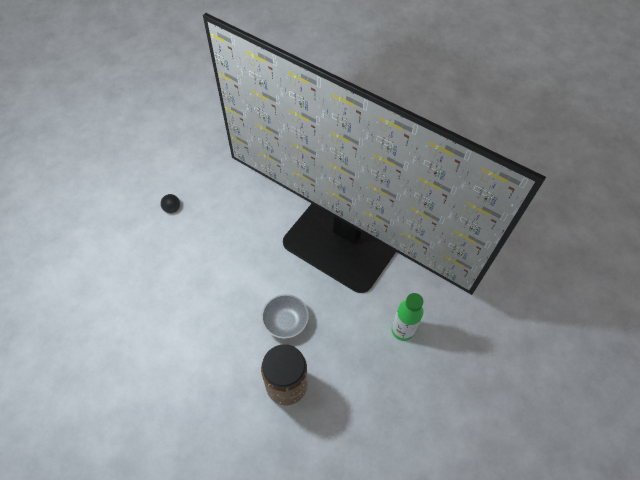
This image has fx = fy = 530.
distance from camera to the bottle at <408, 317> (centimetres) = 94.2
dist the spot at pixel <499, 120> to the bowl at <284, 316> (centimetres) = 75.0
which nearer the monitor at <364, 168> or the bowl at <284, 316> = monitor
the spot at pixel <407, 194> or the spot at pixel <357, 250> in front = spot at pixel <407, 194>
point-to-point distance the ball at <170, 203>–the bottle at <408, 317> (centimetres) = 56.9
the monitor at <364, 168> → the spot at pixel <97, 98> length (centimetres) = 83.4
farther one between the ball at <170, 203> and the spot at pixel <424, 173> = ball at <170, 203>
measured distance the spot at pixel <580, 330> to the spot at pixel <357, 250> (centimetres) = 47.3
